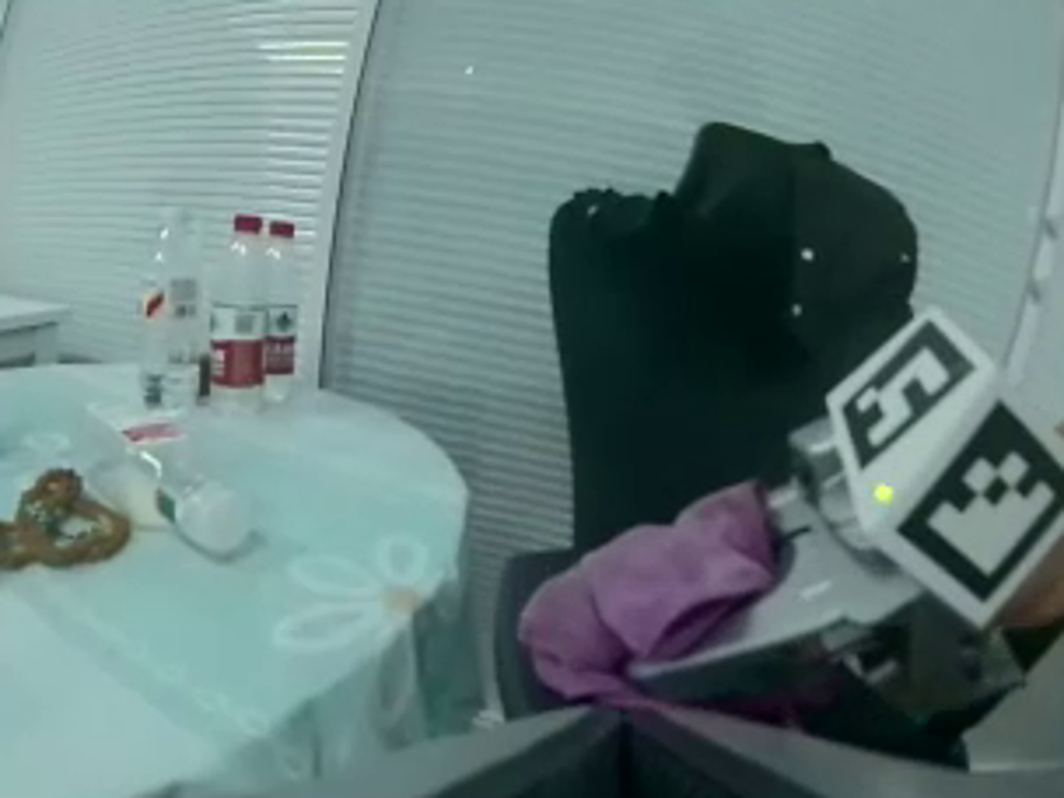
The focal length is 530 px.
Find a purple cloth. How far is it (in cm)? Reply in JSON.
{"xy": [652, 593], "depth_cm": 21.4}
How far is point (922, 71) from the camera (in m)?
0.644
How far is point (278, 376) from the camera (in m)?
0.626
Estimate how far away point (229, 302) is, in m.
0.513
